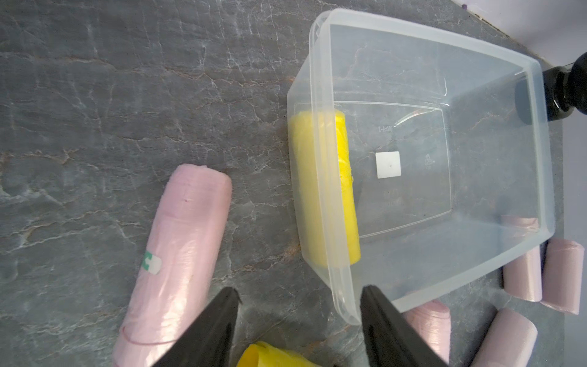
If the gripper swept sideways toward the pink roll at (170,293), which of its sides, left or right, would the gripper reach last, as seen from the camera? Format: JSON

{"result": "left"}

If the arm reached for the image centre instead of the pink roll, which way would it need to shift to reach the pink roll, right or left? Format: JSON

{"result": "left"}

